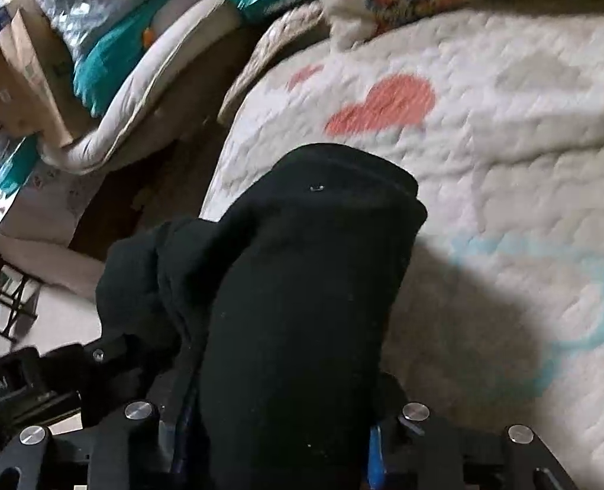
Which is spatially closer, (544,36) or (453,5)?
(544,36)

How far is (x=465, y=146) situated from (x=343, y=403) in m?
0.18

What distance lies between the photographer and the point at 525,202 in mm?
172

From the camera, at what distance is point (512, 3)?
222mm

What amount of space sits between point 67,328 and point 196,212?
0.71 metres

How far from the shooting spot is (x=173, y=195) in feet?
3.68

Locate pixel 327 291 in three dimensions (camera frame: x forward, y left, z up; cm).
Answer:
(10.2, -0.7, -1.3)

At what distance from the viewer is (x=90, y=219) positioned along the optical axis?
1.04 m

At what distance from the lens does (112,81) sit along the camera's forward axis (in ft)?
1.65

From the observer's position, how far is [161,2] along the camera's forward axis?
51.5 cm

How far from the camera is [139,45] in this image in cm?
50.2

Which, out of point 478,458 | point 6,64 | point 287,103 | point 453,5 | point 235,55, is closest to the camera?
point 478,458

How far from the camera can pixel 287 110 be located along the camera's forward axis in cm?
32.9

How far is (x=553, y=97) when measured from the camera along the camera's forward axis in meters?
0.17

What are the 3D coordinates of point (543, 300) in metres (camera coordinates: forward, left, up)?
(0.146, -0.117, -0.026)

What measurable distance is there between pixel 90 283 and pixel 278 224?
115.1 cm

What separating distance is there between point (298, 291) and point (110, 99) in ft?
1.96

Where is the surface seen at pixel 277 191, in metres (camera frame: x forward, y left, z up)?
(0.125, 0.009, 0.019)

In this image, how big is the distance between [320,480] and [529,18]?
0.34m

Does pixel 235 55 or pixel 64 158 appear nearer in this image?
pixel 235 55

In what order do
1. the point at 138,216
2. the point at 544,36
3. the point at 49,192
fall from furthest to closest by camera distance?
the point at 138,216, the point at 49,192, the point at 544,36

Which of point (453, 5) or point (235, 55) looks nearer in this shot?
point (453, 5)

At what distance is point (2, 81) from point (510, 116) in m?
0.99
